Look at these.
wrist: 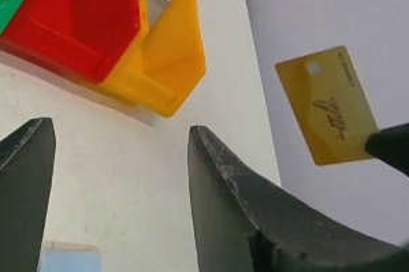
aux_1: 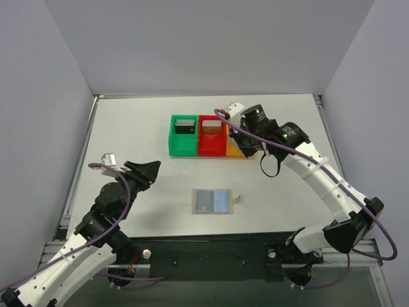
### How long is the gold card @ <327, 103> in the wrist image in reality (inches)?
3.1

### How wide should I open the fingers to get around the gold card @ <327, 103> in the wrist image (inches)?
2.0

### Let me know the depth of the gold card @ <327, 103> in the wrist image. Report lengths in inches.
14.5

